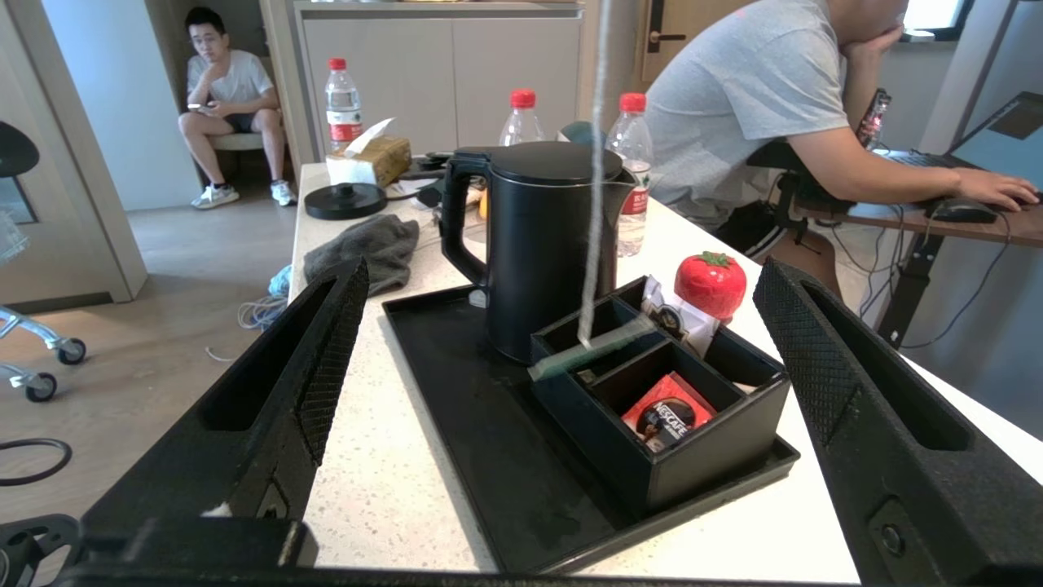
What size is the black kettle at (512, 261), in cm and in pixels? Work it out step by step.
Physical size ≈ 20.9 cm
Opposite edges: (505, 355), (521, 143)
Size in pixels = sqrt((521 - 505)^2 + (355 - 143)^2) = 213 px
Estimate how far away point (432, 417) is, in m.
0.444
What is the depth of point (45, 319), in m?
2.305
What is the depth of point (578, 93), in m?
2.310
